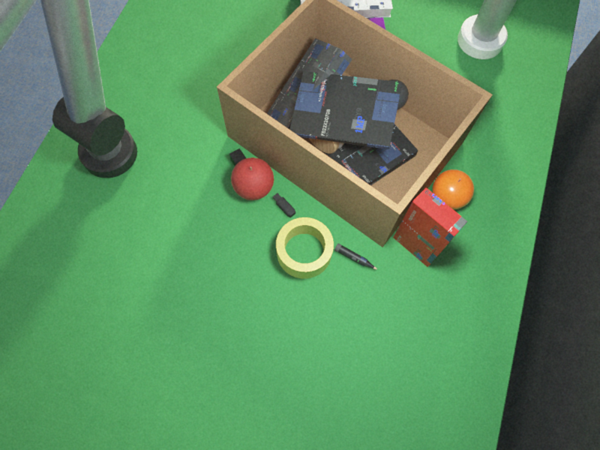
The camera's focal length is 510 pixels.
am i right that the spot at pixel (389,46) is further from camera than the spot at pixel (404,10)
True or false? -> false
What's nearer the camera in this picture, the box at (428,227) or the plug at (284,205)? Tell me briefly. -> The box sits closer.
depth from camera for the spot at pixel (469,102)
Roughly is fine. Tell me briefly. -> Looks like 960 mm.
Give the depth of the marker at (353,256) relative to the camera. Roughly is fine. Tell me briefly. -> The marker at (353,256) sits about 971 mm away.
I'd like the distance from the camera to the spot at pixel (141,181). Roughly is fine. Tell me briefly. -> Around 1039 mm.
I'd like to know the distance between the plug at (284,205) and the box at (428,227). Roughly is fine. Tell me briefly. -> Looks like 290 mm.
